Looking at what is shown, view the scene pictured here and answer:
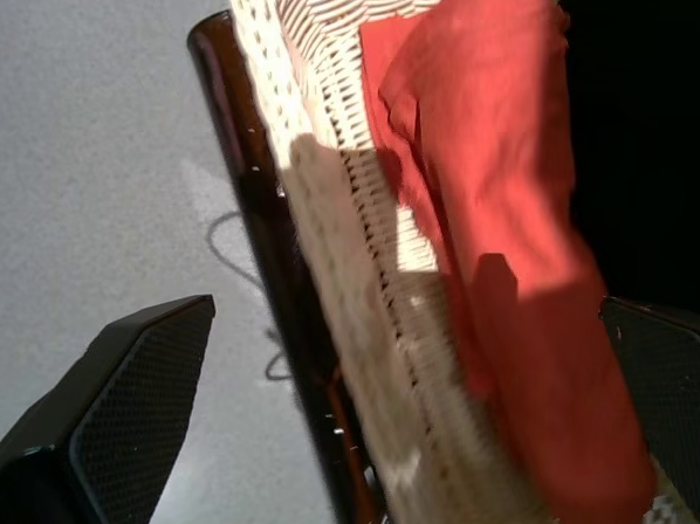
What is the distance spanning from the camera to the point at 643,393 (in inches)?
3.63

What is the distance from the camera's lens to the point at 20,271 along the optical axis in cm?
54.5

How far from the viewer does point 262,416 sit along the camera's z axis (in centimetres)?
57.7

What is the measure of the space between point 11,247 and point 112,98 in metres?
0.21

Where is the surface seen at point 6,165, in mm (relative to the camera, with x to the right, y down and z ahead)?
(-406, -114, 543)

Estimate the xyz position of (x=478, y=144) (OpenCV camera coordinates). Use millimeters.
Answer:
(57, -53, 205)

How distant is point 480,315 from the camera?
21.3 cm

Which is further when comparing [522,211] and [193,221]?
[193,221]

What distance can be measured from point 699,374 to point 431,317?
152mm

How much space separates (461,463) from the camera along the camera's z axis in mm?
221

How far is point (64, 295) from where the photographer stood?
54.7 centimetres

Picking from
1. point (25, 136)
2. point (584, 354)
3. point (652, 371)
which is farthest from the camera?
point (25, 136)

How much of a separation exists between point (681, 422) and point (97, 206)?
594 millimetres

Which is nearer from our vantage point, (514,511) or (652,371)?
(652,371)

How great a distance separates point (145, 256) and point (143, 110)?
17.3cm

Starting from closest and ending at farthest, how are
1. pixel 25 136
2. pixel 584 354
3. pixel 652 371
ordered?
pixel 652 371 → pixel 584 354 → pixel 25 136

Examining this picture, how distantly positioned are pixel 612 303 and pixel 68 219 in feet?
1.95

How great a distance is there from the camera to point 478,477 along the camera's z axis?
0.22 m

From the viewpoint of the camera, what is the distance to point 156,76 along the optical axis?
0.54 m

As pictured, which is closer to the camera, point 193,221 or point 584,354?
point 584,354

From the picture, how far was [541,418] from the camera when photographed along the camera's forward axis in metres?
0.21

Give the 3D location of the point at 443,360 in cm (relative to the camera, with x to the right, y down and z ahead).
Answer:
(4.6, 4.9, 22.6)

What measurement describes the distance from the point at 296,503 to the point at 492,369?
18.12 inches
